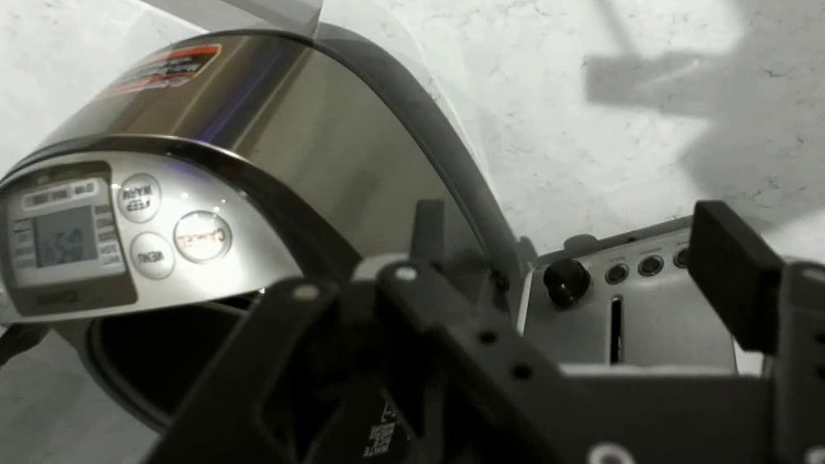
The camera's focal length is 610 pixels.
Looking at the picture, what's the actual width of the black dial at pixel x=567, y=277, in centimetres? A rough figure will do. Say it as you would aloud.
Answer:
three centimetres
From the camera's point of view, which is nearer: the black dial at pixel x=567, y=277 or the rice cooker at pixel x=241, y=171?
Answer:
the rice cooker
